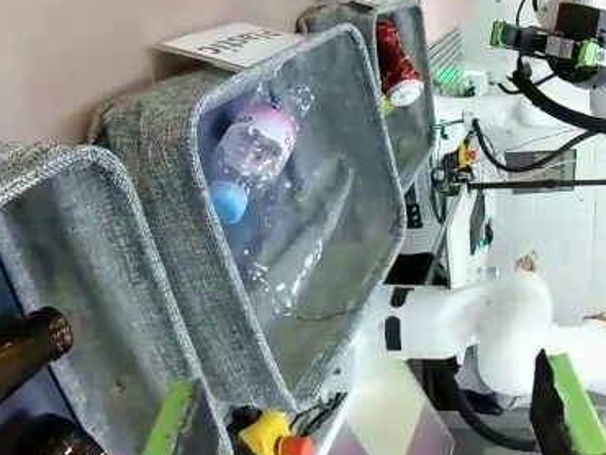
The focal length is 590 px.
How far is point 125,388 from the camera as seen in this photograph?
326 millimetres

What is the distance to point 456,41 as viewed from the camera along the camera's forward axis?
88.23 inches

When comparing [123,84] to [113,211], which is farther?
[123,84]

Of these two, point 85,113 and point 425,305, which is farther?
point 425,305

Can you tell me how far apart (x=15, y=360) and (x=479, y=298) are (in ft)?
2.478

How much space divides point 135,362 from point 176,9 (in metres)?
0.261

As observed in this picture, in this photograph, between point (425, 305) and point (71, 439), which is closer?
point (71, 439)

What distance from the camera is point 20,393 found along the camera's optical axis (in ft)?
0.952

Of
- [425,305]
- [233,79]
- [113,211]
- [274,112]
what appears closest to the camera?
[113,211]

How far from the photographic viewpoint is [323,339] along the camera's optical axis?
0.459m

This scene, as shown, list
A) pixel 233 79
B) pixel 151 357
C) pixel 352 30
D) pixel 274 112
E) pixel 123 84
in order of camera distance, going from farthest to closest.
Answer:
1. pixel 352 30
2. pixel 274 112
3. pixel 123 84
4. pixel 233 79
5. pixel 151 357

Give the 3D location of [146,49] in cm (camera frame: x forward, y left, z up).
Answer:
(39.4, 11.1, 12.3)

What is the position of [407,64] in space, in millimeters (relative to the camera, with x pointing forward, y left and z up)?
(745, -133, 212)

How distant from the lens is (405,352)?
0.897 metres

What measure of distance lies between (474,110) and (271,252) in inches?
55.79

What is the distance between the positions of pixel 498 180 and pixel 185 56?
6.787 ft

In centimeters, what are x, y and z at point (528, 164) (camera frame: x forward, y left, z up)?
(229.3, -91.4, 25.8)

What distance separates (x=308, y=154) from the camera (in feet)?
1.810

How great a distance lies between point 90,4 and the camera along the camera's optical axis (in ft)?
1.114

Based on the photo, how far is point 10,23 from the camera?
0.283m

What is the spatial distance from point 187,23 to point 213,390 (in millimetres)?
272

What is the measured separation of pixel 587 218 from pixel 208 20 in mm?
2748

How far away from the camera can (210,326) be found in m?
0.353
